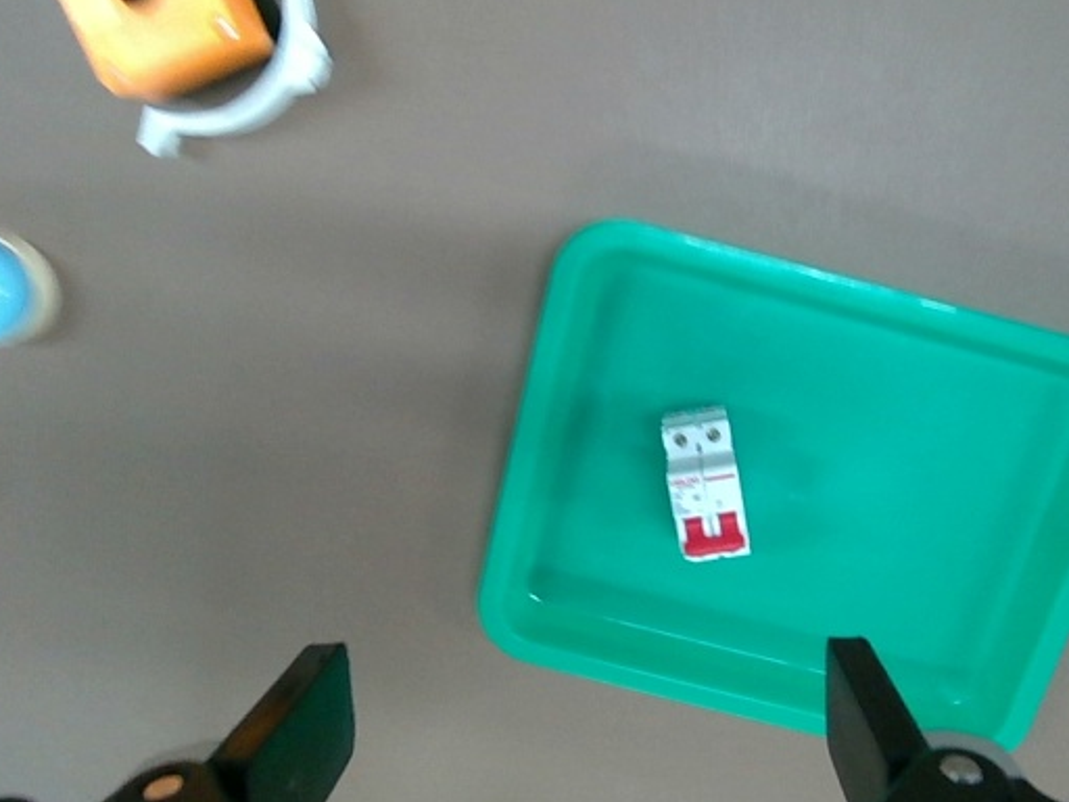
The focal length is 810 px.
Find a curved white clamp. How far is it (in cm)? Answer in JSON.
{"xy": [295, 69], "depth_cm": 42.0}
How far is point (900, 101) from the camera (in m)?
0.425
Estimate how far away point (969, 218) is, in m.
0.436
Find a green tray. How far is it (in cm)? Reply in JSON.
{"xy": [940, 456], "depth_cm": 46.4}
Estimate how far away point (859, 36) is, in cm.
41.9
